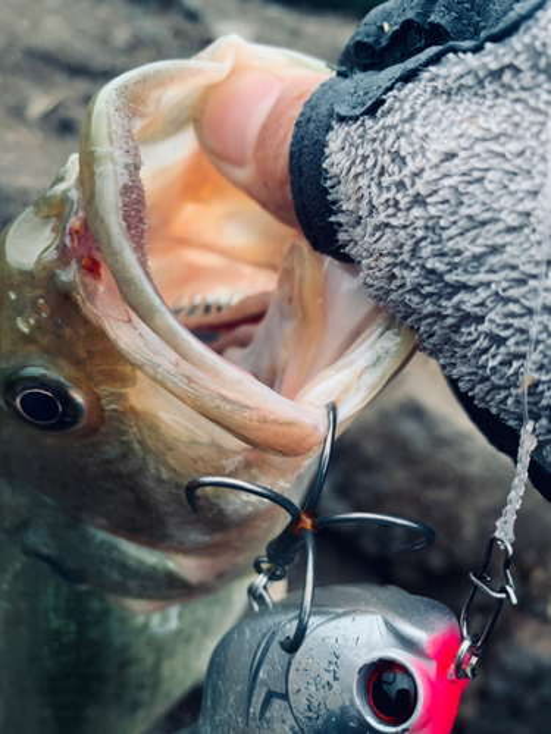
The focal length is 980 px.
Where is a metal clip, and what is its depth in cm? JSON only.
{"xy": [497, 595], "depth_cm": 12.8}
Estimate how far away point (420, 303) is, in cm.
13.3
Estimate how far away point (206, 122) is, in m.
0.162
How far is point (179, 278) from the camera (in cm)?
18.9
